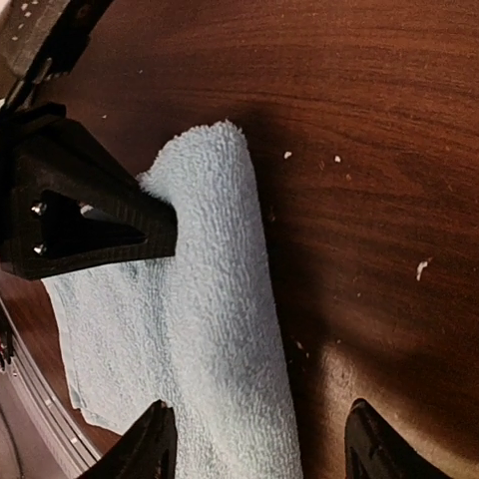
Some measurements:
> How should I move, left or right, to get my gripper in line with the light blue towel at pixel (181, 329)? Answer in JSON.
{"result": "left"}
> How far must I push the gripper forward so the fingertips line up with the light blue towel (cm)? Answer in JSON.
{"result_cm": 4.3}
